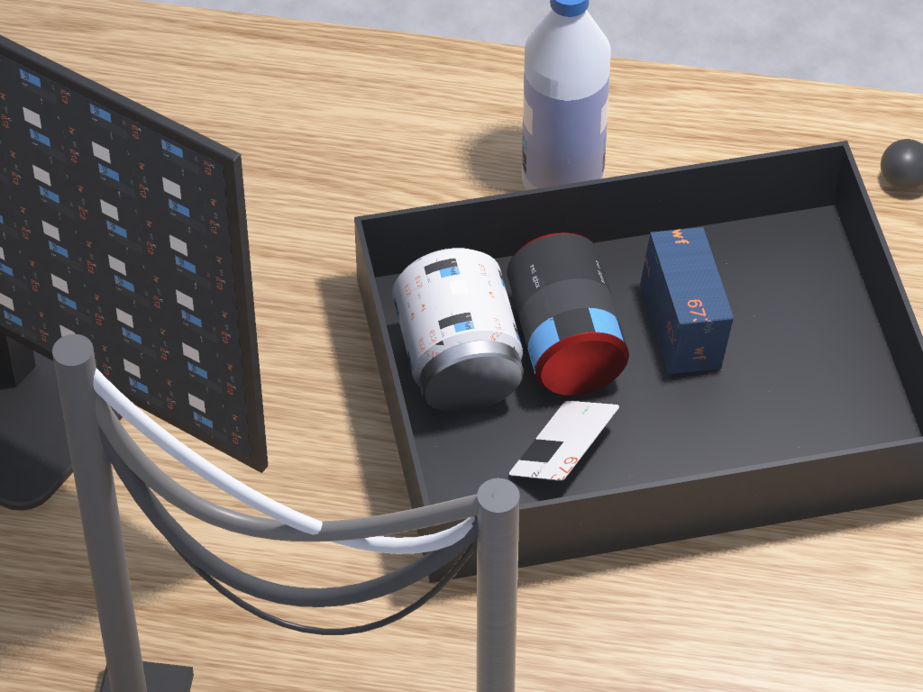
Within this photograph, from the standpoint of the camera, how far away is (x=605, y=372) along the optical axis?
90.69 inches

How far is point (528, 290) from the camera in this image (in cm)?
231.2

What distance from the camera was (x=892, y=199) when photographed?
2.453m

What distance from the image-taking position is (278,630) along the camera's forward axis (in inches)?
86.34

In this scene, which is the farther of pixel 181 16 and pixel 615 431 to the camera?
pixel 181 16

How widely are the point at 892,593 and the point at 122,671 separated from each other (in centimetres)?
57.6

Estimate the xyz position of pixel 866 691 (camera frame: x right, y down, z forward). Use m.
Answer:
(0.292, 0.249, 2.160)

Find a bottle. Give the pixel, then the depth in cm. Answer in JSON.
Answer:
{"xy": [565, 98], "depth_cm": 234.7}

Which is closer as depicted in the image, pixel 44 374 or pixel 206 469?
pixel 206 469

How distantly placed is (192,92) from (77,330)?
1.343 feet

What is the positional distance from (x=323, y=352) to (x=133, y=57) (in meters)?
0.364

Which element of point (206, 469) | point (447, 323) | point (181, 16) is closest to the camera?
point (206, 469)

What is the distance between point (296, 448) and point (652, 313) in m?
0.303

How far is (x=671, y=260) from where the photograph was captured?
2.324 metres

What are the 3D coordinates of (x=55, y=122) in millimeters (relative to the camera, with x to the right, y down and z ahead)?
(-270, -149, 1996)

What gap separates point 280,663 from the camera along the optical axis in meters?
2.175

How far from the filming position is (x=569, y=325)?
2.273m

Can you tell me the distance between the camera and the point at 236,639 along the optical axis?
7.179ft

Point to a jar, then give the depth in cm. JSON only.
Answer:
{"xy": [459, 330], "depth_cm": 225.5}
